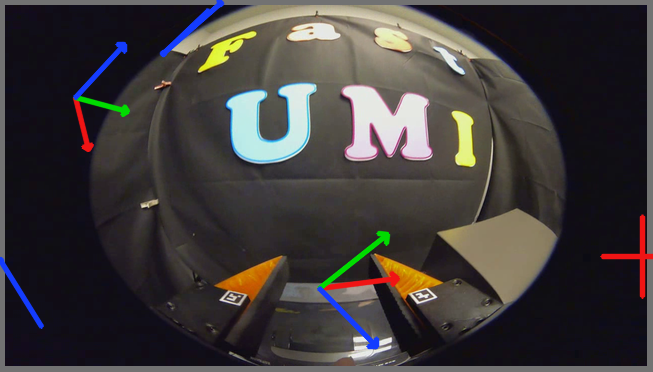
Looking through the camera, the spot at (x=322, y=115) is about 486mm away.
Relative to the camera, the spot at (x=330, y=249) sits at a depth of 657mm.
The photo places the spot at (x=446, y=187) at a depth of 605mm.
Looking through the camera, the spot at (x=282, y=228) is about 606mm away.
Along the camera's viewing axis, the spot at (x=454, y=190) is 612mm out.
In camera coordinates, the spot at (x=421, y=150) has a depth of 547mm.
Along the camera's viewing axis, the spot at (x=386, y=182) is 578mm out.
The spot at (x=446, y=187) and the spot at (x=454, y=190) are 65mm apart.
